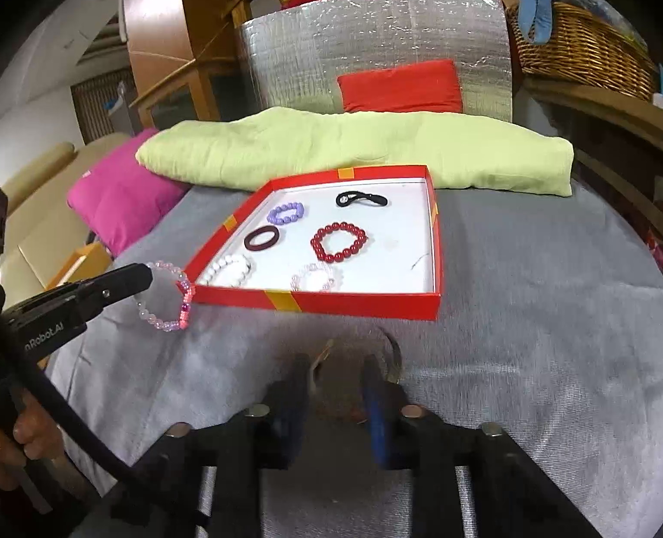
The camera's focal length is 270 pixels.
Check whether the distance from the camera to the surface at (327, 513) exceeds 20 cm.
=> nope
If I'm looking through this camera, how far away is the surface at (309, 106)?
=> 90.7 cm, roughly.
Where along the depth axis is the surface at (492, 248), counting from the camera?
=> Close to 24.9 cm.
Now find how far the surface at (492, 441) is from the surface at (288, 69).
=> approx 113.9 cm
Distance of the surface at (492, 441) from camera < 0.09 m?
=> yep
